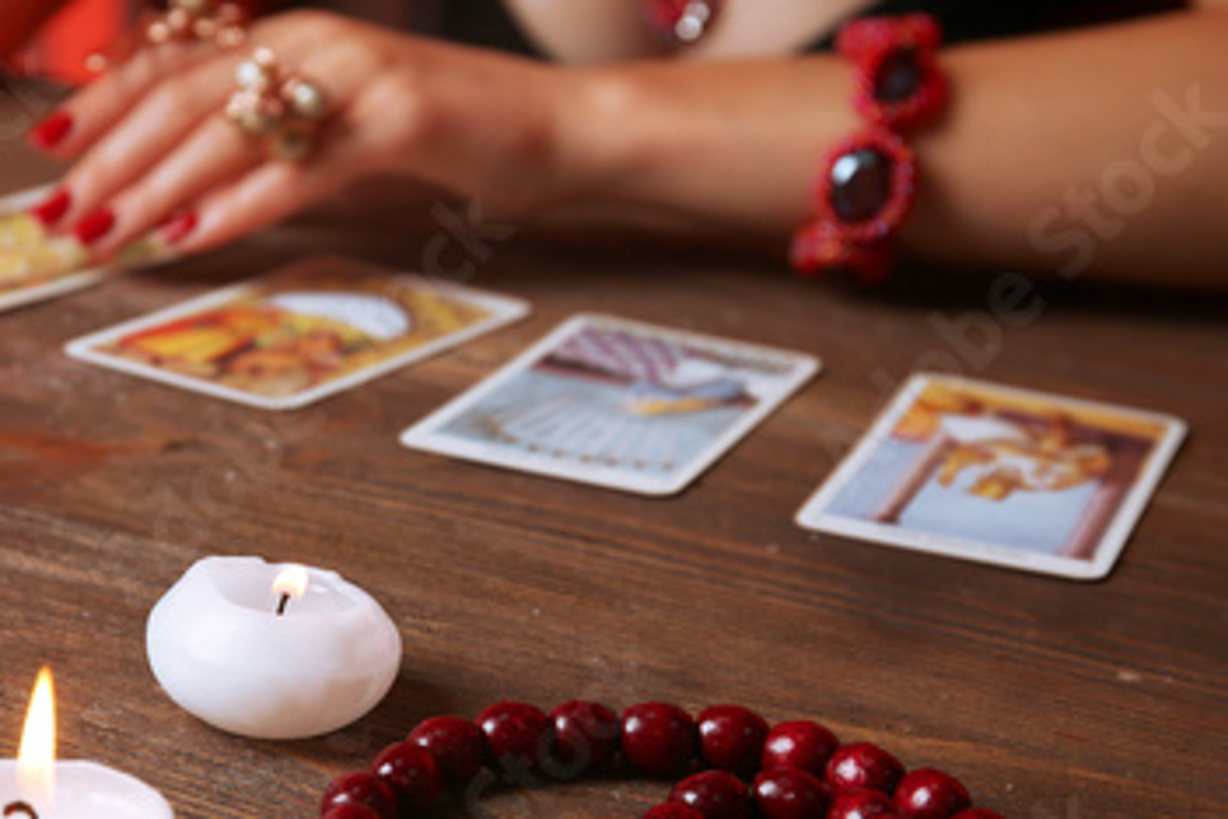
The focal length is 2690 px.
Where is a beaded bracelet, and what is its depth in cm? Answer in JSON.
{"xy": [876, 152], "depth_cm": 72.0}
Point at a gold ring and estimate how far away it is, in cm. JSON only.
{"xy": [278, 106], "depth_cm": 72.8}
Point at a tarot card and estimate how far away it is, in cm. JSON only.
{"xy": [299, 334], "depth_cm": 67.7}
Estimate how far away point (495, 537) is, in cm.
57.6
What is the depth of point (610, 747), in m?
0.50
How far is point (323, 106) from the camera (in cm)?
72.9
